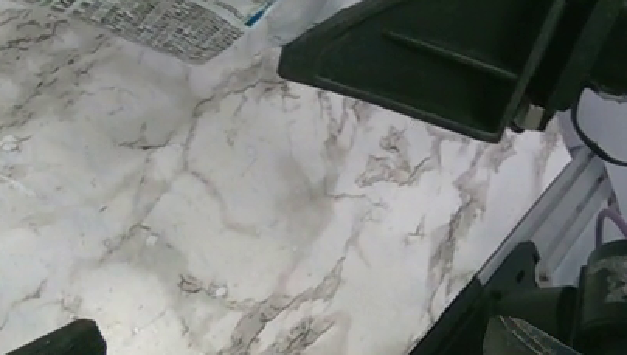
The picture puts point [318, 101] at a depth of 0.421m.
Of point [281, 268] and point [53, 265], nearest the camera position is point [53, 265].
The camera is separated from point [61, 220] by 0.284m.
